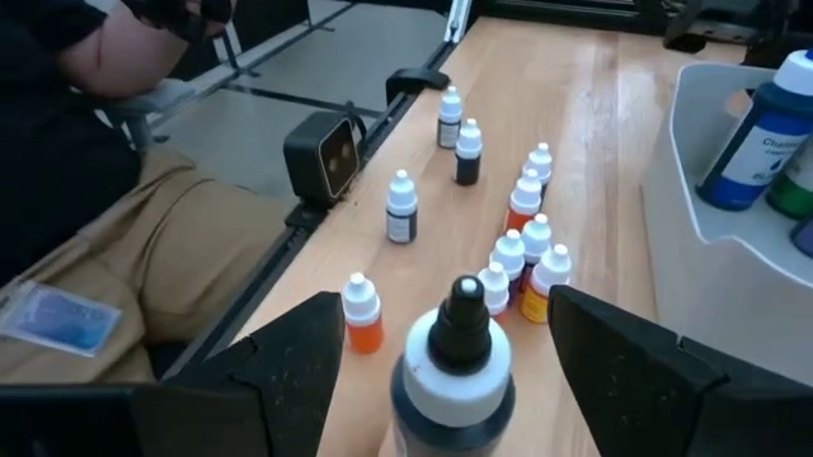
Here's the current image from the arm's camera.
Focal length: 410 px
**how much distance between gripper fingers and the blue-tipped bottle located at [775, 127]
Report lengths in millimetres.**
approximately 244 mm

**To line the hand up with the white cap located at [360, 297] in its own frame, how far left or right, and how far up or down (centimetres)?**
3.2 cm left; 3.5 cm down

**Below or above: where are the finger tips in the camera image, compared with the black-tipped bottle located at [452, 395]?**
above

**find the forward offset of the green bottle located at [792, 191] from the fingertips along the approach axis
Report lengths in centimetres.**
approximately 15.9 cm

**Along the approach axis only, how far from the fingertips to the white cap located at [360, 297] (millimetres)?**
approximately 62 mm

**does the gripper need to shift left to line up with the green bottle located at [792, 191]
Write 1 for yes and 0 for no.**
0

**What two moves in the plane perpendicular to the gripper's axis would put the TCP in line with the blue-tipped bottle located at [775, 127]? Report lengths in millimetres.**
196 mm right; 28 mm up

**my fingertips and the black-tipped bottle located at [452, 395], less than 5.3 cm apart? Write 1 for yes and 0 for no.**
1

